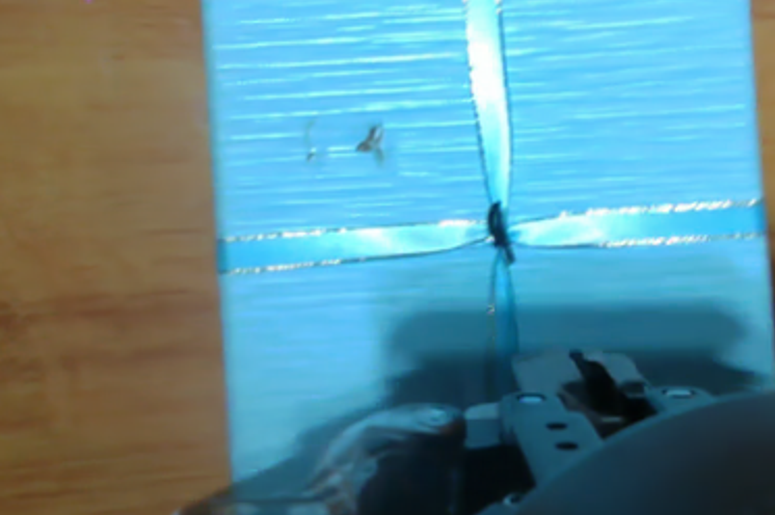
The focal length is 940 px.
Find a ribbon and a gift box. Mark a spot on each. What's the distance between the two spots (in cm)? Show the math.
Ribbon: pixel (701, 221), depth ≈ 25.4 cm
Gift box: pixel (489, 194), depth ≈ 25.5 cm
Gap across the image ≈ 5.8 cm
Depth gap = 25.5 - 25.4 = 0.1 cm
Distance = sqrt(gap across the image^2 + depth gap^2) = sqrt(5.8^2 + 0.1^2) = 5.8 cm
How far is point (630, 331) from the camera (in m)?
0.255
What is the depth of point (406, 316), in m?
0.256
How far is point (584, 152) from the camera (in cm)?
25.6
